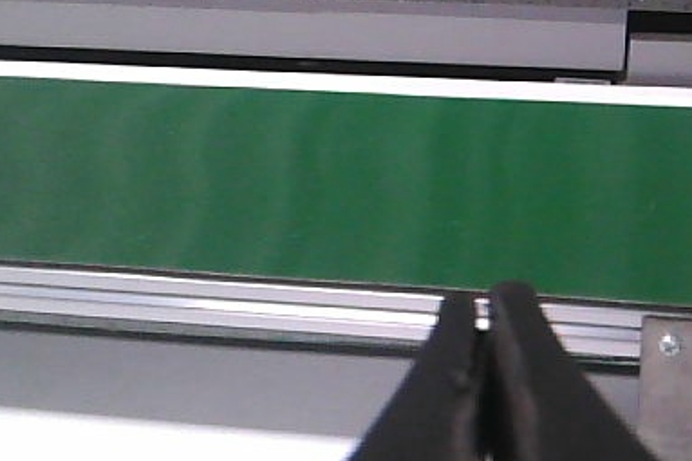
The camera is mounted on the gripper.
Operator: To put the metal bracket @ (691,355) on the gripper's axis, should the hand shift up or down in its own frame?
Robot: It's down in the gripper's frame.
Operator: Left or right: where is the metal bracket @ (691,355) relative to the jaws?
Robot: The answer is right.
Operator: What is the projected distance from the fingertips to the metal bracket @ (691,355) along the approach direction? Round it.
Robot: Looks like 15 cm.
